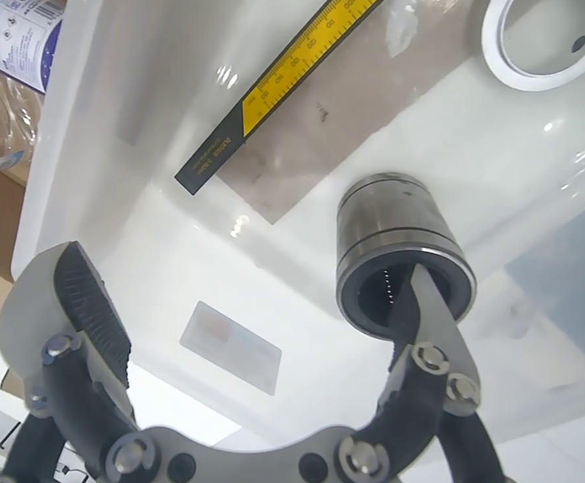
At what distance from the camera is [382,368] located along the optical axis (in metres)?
0.255

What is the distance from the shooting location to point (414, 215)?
5.22 inches

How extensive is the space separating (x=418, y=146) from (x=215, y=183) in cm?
11.2

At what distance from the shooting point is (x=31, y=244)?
0.355 feet

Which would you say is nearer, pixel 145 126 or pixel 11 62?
pixel 11 62

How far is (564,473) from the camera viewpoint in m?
0.330

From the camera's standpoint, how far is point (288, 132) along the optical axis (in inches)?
6.56

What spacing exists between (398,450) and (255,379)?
111 millimetres

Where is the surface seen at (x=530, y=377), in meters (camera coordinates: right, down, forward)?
(0.174, 0.099, 0.241)

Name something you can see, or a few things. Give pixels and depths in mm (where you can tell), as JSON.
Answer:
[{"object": "white tape ring", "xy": [551, 18]}, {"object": "clear plastic bin", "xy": [110, 103]}, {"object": "metal linear bearing", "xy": [399, 244], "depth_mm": 120}, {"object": "yellow-scaled caliper", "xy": [320, 40], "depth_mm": 138}]

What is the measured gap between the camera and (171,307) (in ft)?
0.839

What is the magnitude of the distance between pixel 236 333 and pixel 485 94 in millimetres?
168

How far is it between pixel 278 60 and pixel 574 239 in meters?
0.179

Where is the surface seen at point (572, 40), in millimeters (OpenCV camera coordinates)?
(115, -82, 133)

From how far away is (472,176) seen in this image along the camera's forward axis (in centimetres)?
16.8

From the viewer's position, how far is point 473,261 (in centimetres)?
19.4

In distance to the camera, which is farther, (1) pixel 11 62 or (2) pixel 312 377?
(2) pixel 312 377

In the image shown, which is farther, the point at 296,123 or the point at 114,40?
the point at 296,123
